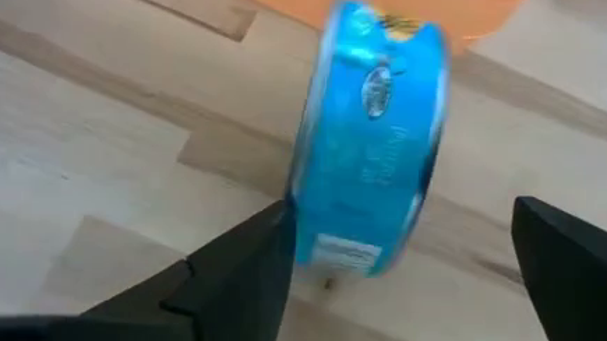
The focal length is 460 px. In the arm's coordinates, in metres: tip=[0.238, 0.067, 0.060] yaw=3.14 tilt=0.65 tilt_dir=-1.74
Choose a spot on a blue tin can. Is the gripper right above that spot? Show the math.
Blue tin can: pixel (371, 136)
Spot straight below the gripper: (415, 222)
Error right in the image ≈ -0.012 m
Error up in the image ≈ 0.018 m
Image right, in the arm's axes = (cos(yaw), sin(yaw)) = (cos(3.14), sin(3.14)) = (-1.000, 0.002)
Image up, in the arm's axes = (-sin(yaw), cos(yaw)) = (-0.002, -1.000)
Move = error right × image right + error up × image up = -0.012 × (-1.000, 0.002) + 0.018 × (-0.002, -1.000) = (0.012, -0.018) m
New position = tip + move = (0.238, 0.067) + (0.012, -0.018) = (0.250, 0.049) m
Length of the move = √(0.012² + (-0.018)²) = 0.022 m
Lined up (within 0.02 m)? 0.022 ≥ 0.02, so no
